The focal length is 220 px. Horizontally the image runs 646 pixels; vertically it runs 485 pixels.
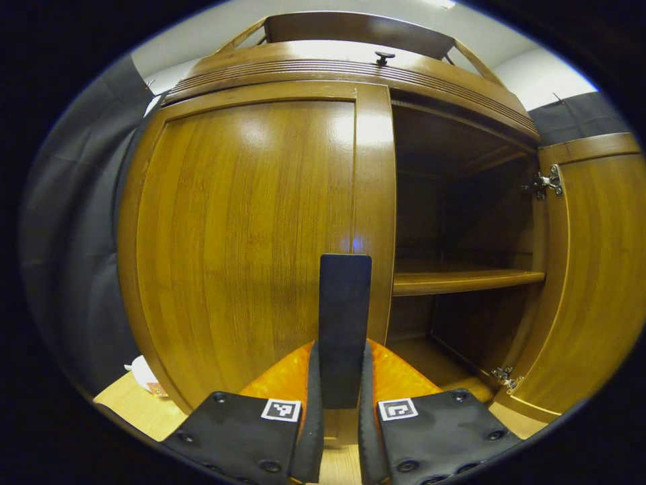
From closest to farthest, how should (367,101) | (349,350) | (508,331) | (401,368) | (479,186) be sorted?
(401,368), (349,350), (367,101), (508,331), (479,186)

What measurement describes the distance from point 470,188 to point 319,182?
1.321ft

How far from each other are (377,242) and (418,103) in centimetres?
18.6

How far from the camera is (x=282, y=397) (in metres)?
0.07

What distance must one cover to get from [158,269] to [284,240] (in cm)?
13.0

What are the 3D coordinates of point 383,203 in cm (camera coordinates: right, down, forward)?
(4.7, -3.5, 16.1)

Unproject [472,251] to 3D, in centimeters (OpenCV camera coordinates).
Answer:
(31.2, 2.1, 37.4)

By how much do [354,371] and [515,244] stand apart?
34.2 cm

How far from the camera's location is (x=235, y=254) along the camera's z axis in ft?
0.53

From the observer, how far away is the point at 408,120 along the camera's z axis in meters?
0.21

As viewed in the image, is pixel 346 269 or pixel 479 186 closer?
pixel 346 269

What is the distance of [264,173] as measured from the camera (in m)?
0.16

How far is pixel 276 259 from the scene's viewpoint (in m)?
0.16

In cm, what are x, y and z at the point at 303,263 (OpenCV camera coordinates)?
(-1.5, 1.8, 16.2)

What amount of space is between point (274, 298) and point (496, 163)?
1.384ft

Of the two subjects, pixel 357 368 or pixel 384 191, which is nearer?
pixel 357 368

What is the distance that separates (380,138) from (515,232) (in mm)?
299

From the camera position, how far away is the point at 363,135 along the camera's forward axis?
0.518ft

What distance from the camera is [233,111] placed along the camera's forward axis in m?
0.15

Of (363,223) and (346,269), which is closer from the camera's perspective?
(346,269)

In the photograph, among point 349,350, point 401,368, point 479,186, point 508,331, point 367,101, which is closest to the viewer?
point 401,368

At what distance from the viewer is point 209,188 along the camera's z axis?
0.521 feet

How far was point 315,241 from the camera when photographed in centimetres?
16.2
